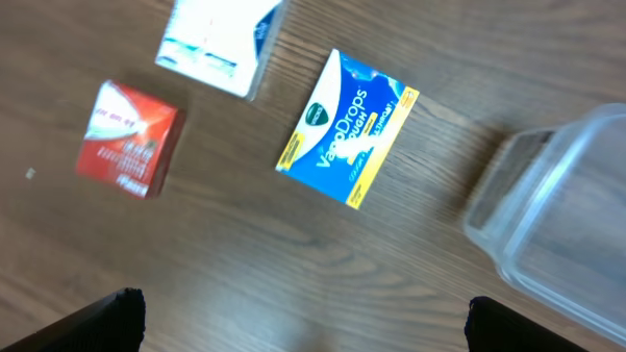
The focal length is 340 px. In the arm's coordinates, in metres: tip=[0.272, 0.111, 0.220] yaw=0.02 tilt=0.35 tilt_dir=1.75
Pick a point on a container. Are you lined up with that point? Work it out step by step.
Container: at (549, 219)
Where the gripper would land: (316, 197)
Error right in the image ≈ 0.217 m
Error up in the image ≈ -0.015 m
Image right, in the arm's axes = (cos(yaw), sin(yaw)) = (cos(0.02), sin(0.02)) = (1.000, 0.020)
Image up, in the arm's axes = (-sin(yaw), cos(yaw)) = (-0.020, 1.000)
Move = error right × image right + error up × image up = 0.217 × (1.000, 0.020) + (-0.015) × (-0.020, 1.000) = (0.217, -0.011) m
New position = tip + move = (0.272, 0.111) + (0.217, -0.011) = (0.489, 0.100) m
Distance to move = √(0.217² + (-0.011)²) = 0.217 m
Lined up (within 0.02 m)? 0.217 ≥ 0.02, so no
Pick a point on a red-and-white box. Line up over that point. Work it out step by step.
Red-and-white box: at (134, 126)
Where the gripper would land: (316, 197)
Error right in the image ≈ -0.160 m
Error up in the image ≈ 0.065 m
Image right, in the arm's axes = (cos(yaw), sin(yaw)) = (cos(0.02), sin(0.02)) = (1.000, 0.020)
Image up, in the arm's axes = (-sin(yaw), cos(yaw)) = (-0.020, 1.000)
Move = error right × image right + error up × image up = -0.160 × (1.000, 0.020) + 0.065 × (-0.020, 1.000) = (-0.161, 0.062) m
New position = tip + move = (0.272, 0.111) + (-0.161, 0.062) = (0.111, 0.173) m
Distance to move = √((-0.161)² + 0.062²) = 0.173 m
Lined up to begin with (within 0.02 m)? 0.173 ≥ 0.02, so no
